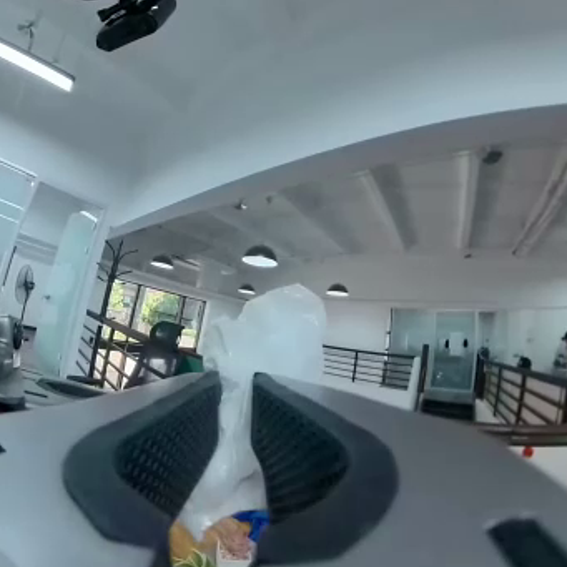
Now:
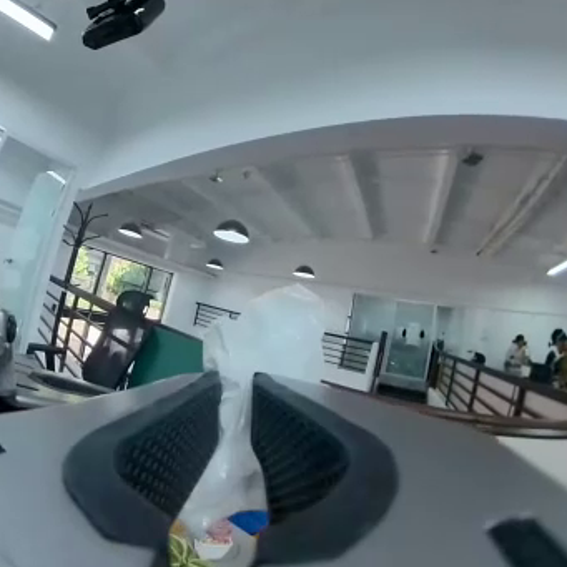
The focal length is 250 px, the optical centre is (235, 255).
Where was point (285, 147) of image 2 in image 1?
[301, 171]
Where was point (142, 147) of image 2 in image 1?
[166, 183]
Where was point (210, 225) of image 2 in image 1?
[239, 251]
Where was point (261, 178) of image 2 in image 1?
[286, 201]
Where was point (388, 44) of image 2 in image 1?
[388, 56]
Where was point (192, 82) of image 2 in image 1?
[207, 117]
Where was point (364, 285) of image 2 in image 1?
[401, 297]
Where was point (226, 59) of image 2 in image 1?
[237, 91]
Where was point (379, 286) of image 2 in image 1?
[416, 298]
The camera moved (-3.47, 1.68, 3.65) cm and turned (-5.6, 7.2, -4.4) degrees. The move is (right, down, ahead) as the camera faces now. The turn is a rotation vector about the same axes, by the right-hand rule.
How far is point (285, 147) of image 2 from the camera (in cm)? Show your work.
In image 1: (301, 171)
Lens distortion: too large to triangulate
Depth by eye ≈ 136.5 cm
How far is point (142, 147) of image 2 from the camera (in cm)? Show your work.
In image 1: (166, 183)
Lens distortion: too large to triangulate
Depth by eye ≈ 223.1 cm
